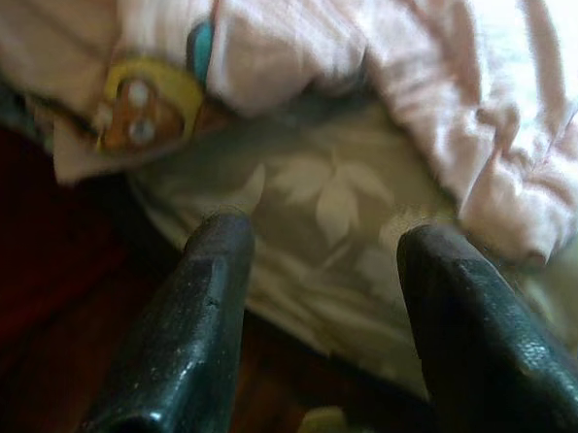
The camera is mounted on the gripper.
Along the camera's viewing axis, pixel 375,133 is 26 centimetres out.
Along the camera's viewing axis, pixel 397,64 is 24 centimetres out.
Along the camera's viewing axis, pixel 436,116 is 24 centimetres out.
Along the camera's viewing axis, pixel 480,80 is 25 centimetres out.
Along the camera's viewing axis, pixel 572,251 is 24 centimetres out.
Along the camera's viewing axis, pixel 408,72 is 24 centimetres out.
